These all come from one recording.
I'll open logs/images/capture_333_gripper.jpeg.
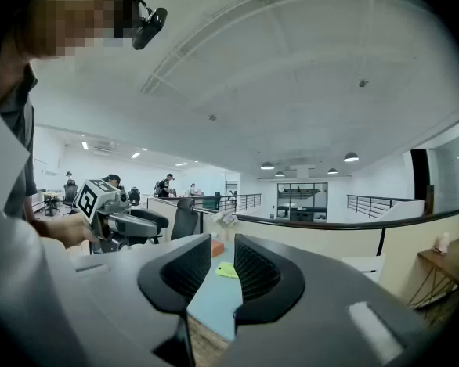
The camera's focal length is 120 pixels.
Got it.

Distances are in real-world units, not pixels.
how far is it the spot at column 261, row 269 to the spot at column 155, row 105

That's roughly 3.34 metres.

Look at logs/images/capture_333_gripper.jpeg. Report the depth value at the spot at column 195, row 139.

Looks like 3.24 metres.

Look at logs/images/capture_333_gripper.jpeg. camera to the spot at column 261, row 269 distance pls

0.07 metres or so.

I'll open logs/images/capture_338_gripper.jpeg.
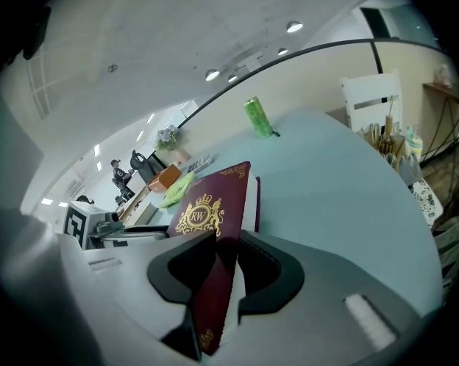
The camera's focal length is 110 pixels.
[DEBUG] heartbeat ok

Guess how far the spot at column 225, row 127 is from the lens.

Around 0.64 metres.

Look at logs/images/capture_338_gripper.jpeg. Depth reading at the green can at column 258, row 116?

0.33 metres.

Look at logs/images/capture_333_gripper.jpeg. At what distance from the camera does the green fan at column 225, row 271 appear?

Estimated at 0.66 metres.

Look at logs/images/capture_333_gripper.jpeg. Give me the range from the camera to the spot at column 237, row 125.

3.74 metres, roughly.

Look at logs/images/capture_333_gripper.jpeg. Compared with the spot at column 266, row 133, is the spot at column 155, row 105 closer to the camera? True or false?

true

